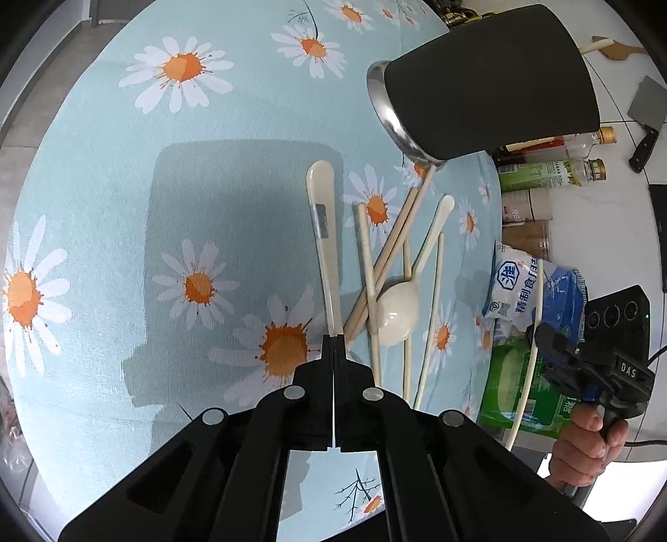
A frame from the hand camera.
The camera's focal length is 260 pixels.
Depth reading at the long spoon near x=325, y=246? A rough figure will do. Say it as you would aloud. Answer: Fourteen centimetres
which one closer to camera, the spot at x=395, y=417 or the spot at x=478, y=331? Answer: The spot at x=395, y=417
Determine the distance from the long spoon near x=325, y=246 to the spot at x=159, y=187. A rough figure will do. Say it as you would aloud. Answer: Nine centimetres
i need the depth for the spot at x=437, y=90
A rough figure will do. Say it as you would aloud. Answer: Thirteen centimetres
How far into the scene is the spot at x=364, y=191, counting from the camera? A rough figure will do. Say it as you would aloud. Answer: Sixteen centimetres
